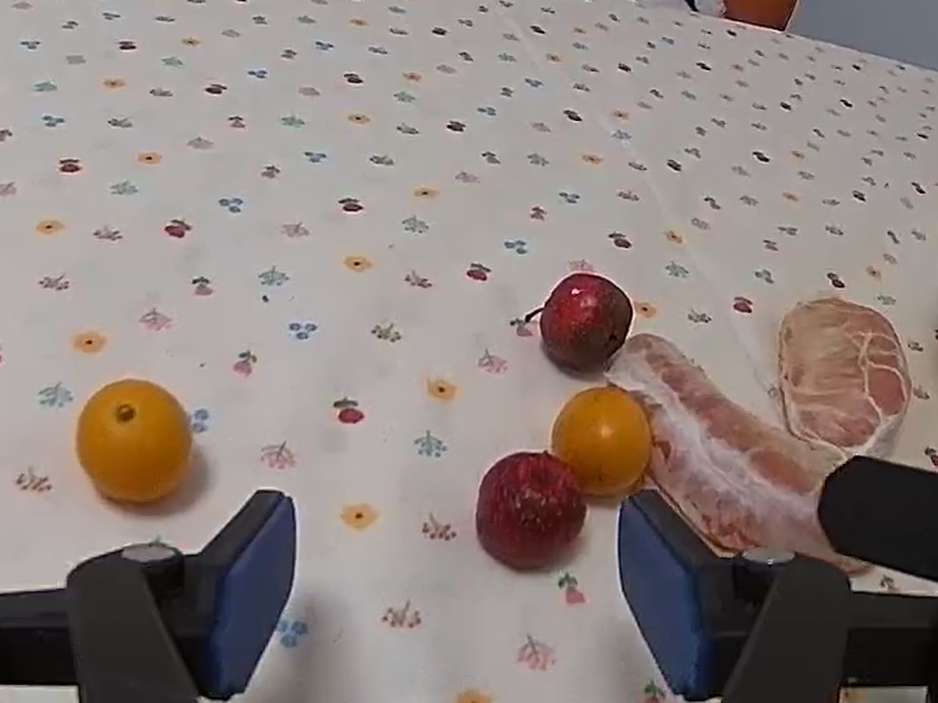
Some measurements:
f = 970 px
1. Please say whether the dark red apple at (533, 507) is too wide for gripper fingers that open to 0.01 m.
yes
2. The small orange fruit at (129, 432) doesn't move. Which way, right or left, does the dark red apple at (533, 507) need to travel in the image to reach it?
left
